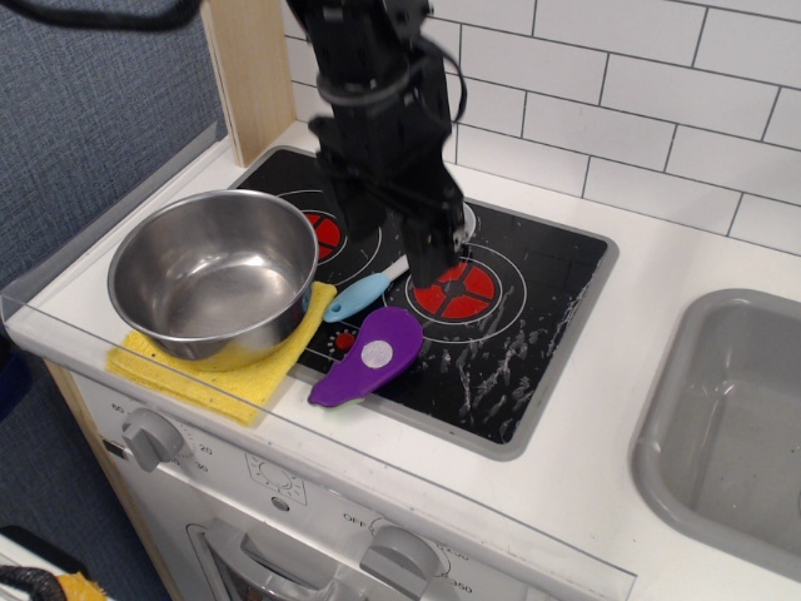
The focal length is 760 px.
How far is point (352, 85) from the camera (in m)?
0.32
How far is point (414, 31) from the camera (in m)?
0.32
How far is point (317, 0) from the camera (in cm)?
29.8
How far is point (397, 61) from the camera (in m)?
0.32
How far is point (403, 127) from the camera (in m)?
0.34
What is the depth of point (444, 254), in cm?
37.7
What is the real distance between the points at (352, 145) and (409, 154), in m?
0.03
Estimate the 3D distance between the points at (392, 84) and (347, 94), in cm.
1.9
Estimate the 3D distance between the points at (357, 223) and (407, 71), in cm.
10.6
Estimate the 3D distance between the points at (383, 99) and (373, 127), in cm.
1.5
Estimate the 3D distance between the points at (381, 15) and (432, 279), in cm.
12.6
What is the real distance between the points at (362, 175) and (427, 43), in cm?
6.5
